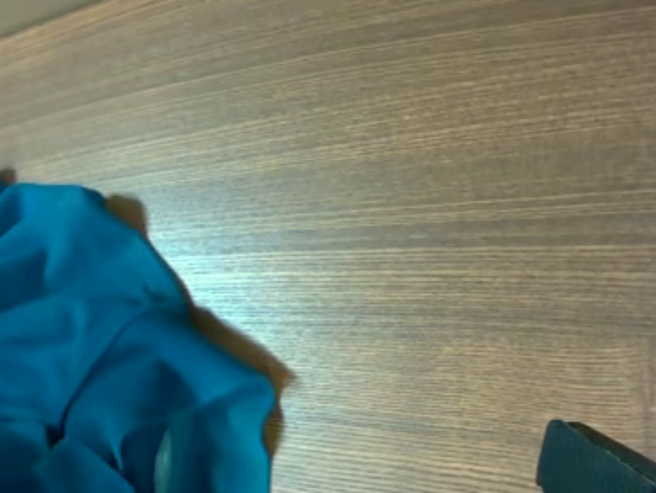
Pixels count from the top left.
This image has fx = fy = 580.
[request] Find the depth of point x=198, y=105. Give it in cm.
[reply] 41.2 centimetres.
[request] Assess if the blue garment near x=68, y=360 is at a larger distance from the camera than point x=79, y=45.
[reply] No.
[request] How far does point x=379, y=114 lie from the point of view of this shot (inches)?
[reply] 14.0 inches.
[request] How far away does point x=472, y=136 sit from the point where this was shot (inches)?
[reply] 13.0 inches.
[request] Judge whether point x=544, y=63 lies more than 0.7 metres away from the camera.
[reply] No.
